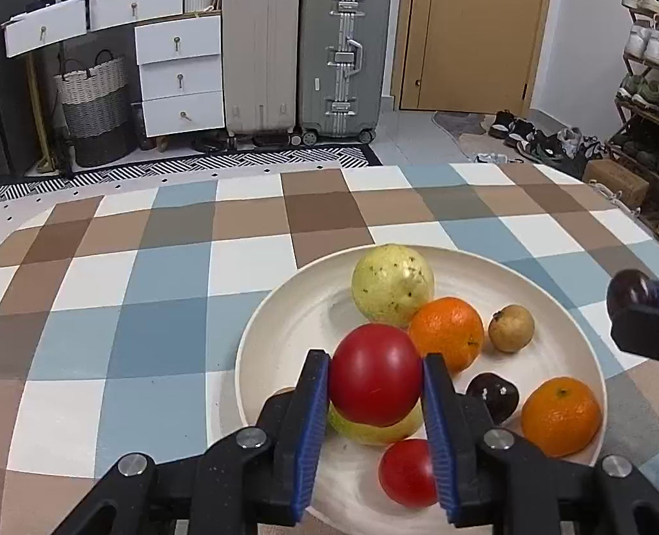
[request] Find the cream plate and give the pixel. Not visible? Then just say skip.
[reply] (547, 301)
[request] I'd like the distance from the camera to the checked cloth seen at (129, 308). Not visible? Then just say skip.
[reply] approx. 0.293 metres
[request] Okay, the point at (99, 349) versus the point at (542, 111): which one's closer to the camera?
[reply] the point at (99, 349)
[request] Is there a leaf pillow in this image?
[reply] no
[request] Point to a small red tomato, then give the depth in metres. Not visible? Then just say skip.
[reply] (409, 473), 0.165 metres
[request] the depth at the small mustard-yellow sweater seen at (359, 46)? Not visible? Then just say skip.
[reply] skip
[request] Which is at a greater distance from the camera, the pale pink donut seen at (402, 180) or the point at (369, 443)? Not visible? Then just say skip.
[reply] skip
[request] Determine whether the point at (345, 122) is located at a distance greater than 1.2 metres from the camera.
[reply] yes
